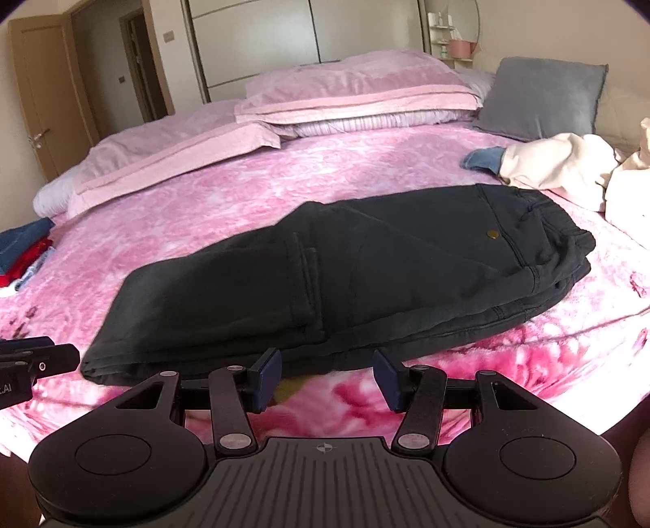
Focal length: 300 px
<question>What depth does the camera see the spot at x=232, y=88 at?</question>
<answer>1856 millimeters.</answer>
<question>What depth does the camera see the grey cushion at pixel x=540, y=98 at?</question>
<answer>574 millimeters.</answer>
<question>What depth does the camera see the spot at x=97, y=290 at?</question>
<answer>411 millimeters.</answer>
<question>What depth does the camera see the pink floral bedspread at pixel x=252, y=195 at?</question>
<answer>608 millimeters.</answer>
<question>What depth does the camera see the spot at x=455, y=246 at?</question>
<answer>301 millimeters.</answer>
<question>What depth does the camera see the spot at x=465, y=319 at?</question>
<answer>235 millimeters.</answer>
